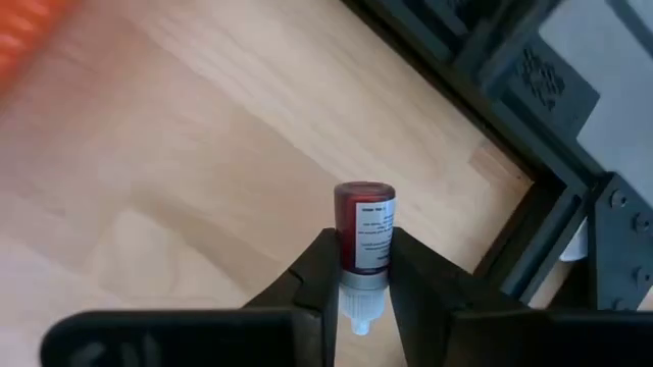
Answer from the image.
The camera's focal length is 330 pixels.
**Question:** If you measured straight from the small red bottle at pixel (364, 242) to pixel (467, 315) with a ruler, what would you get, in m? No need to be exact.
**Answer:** 0.04 m

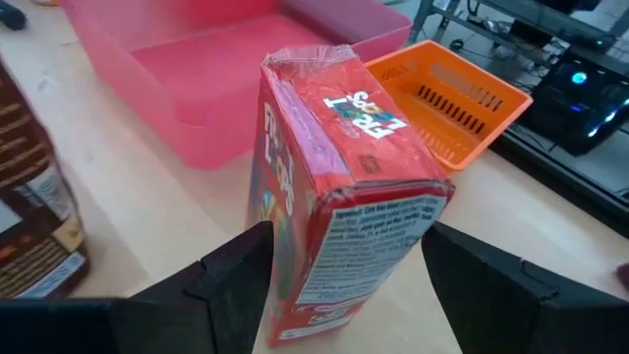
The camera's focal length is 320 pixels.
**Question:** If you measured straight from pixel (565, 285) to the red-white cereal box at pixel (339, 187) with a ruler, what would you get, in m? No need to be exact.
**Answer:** 0.05 m

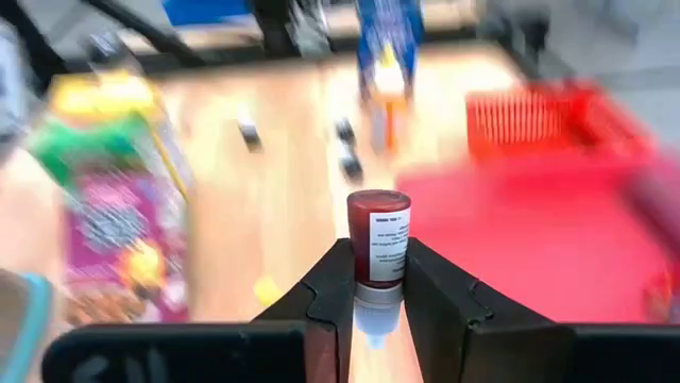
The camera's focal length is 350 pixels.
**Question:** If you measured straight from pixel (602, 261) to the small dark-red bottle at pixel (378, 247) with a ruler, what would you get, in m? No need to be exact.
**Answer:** 0.32 m

